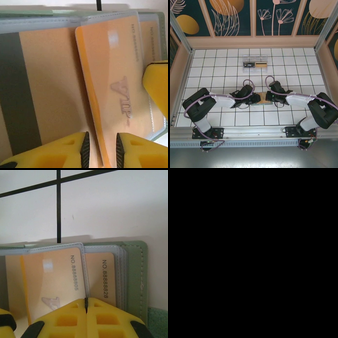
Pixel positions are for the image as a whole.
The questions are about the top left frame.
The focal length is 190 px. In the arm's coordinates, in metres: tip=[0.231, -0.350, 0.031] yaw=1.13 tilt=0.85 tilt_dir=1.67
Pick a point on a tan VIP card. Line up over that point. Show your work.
Tan VIP card: at (113, 74)
Spot straight below the gripper: (84, 132)
Error right in the picture ~ 0.020 m
Error up in the picture ~ 0.031 m
Picture right, in the arm's axes = (cos(yaw), sin(yaw)) = (cos(1.13), sin(1.13)) = (0.427, 0.904)
Picture up, in the arm's axes = (-sin(yaw), cos(yaw)) = (-0.904, 0.427)
Move = error right * picture right + error up * picture up = 0.020 * (0.427, 0.904) + 0.031 * (-0.904, 0.427) = (-0.019, 0.031) m
Goal = tip + move = (0.231, -0.350) + (-0.019, 0.031) = (0.212, -0.319) m
Length of the move = sqrt((-0.019)**2 + 0.031**2) = 0.036 m
Lined up before the move (within 0.02 m)? 0.036 >= 0.02, so no
